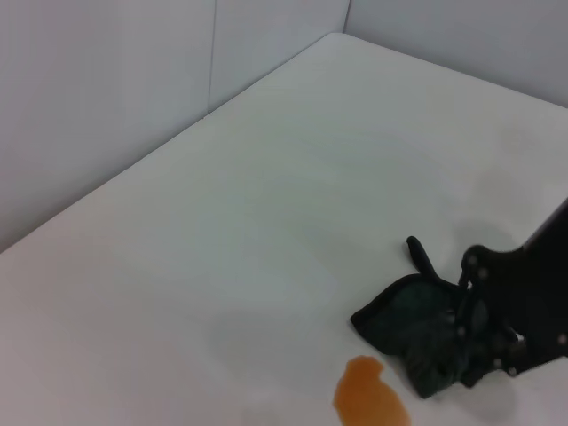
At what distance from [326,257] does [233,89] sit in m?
0.28

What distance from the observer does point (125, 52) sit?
0.46 meters

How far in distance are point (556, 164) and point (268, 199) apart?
379 mm

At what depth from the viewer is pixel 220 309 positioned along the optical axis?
41.4cm

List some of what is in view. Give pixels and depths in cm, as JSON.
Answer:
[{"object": "rag", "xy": [418, 328], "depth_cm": 40.5}]

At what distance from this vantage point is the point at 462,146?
0.66 m

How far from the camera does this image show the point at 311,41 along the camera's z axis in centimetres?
82.3

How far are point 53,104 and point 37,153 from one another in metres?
0.04

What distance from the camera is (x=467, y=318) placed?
38.1 cm

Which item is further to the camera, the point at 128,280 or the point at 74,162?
the point at 74,162

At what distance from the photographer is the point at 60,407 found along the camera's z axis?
0.34 m

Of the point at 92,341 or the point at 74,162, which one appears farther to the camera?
the point at 74,162

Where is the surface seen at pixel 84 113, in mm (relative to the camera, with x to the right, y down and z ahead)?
(-159, -84, 448)

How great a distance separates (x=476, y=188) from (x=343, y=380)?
0.31 m

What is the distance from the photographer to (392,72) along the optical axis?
80.2 cm

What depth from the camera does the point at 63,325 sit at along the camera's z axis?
0.38 metres

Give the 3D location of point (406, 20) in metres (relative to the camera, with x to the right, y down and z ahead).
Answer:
(0.201, -0.306, 0.856)

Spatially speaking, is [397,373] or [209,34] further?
[209,34]
